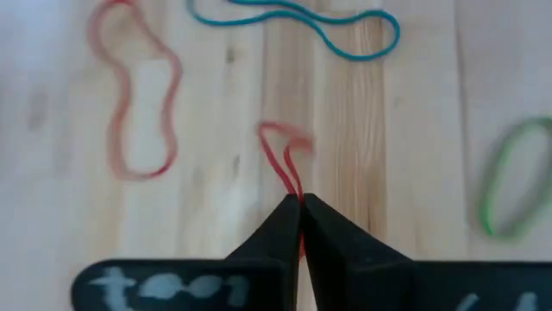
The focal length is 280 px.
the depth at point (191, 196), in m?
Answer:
The camera is 0.178 meters from point (191, 196).
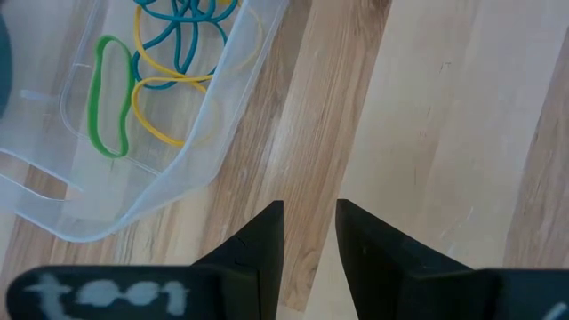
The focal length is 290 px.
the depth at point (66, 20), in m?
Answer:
The camera is 0.192 meters from point (66, 20).
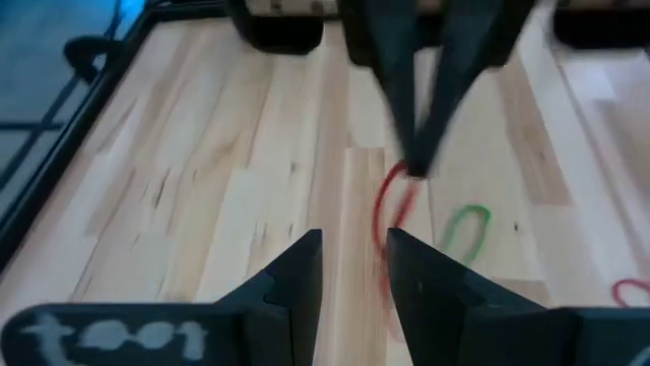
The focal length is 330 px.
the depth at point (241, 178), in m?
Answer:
The camera is 0.378 meters from point (241, 178).
